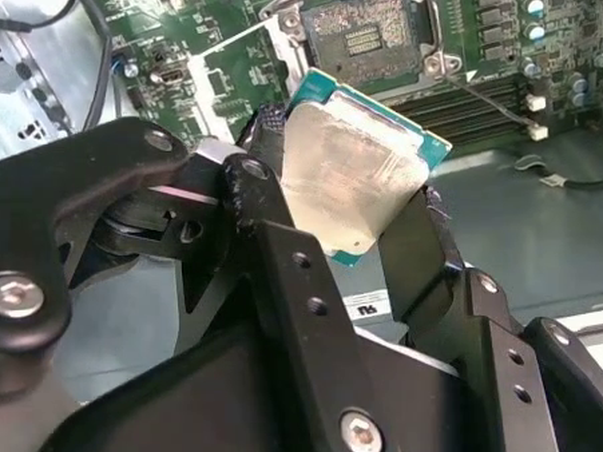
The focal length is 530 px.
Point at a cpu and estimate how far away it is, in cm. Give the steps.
Position in the image: (344, 174)
Endpoints: (283, 137), (403, 207)
Span in pixels = √((403 − 283)² + (207 − 137)²) = 139 px
Actual span ≈ 4.0 cm
Distance = focal length × actual span ÷ span in pixels = 530 × 4.0 ÷ 139 = 15.3 cm
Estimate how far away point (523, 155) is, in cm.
32.6
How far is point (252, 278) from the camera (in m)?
0.086
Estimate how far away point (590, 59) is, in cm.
30.2
